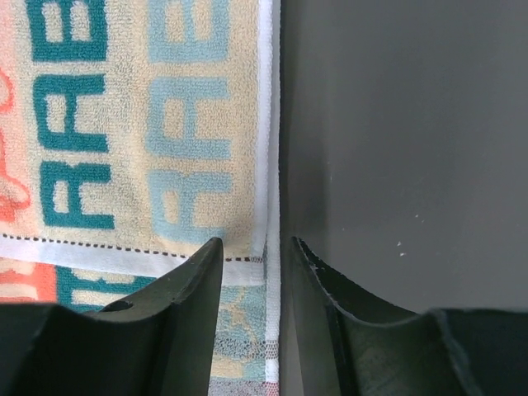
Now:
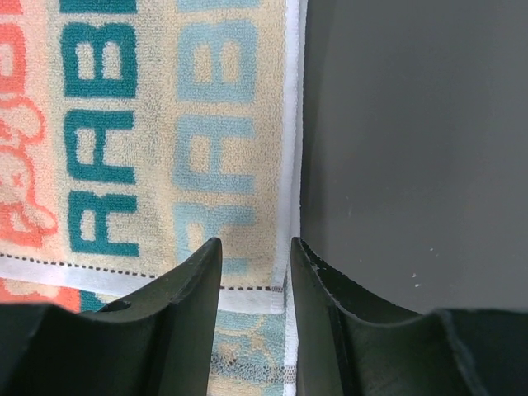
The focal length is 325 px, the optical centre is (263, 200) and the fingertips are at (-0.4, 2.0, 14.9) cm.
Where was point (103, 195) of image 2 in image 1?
[76, 164]
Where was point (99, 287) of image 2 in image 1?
[73, 261]
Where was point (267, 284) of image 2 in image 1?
[246, 254]
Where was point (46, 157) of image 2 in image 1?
[16, 127]
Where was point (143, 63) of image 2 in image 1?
[113, 22]
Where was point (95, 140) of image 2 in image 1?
[65, 107]
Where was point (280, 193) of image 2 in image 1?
[257, 157]
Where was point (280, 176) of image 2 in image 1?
[256, 139]
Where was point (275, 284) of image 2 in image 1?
[255, 254]
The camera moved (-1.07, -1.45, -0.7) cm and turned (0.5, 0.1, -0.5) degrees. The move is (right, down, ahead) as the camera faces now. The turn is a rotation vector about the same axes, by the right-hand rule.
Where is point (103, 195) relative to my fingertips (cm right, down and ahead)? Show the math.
Match in image 1: (76, 164)
Lens distortion: small
Without the rotation = (76, 164) rotated by (-0.5, -0.1, 0.5) degrees = (76, 165)
Parallax in y = 165 - 195 = -30 px
Pixels from centre = 165 - 200 = -35 px
Depth = (focal length * move down - pixels from centre * move ahead) / parallax = (325 * (-1.45) - (-35) * (-0.7)) / (-30) = (-471.25 - 24.5) / (-30) = -495.75 / (-30) = 16.5 cm
Right of the camera = (x - centre x) * depth / focal length = (103 - 263) * 16.5 / 325 = -8.1 cm
Down from the camera = (y - centre y) * depth / focal length = (195 - 200) * 16.5 / 325 = -0.3 cm
From the fingertips = (right, down, depth) - fingertips = (-8.1, -0.3, 16.5) - (-0.4, 2.0, 14.9) = (-7.7, -2.3, 1.6) cm
If I closed now, would that point be between the fingertips? no
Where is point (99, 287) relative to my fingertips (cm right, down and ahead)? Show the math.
Match in image 1: (73, 261)
Lens distortion: small
Without the rotation = (73, 261) rotated by (-0.5, -0.1, 0.5) degrees = (71, 262)
Parallax in x = 71 - 99 = -28 px
Pixels from centre = 71 - 263 = -192 px
Depth = (focal length * move right - pixels from centre * move ahead) / parallax = (325 * (-1.07) - (-192) * (-0.7)) / (-28) = (-347.75 - 134.4) / (-28) = -482.15 / (-28) = 17.2 cm
Right of the camera ~ -8.8 cm
Down from the camera ~ 4.7 cm
From the fingertips = (right, down, depth) - fingertips = (-8.8, 4.7, 17.2) - (-0.4, 2.0, 14.9) = (-8.4, 2.7, 2.3) cm
If I closed now, would that point be between the fingertips? no
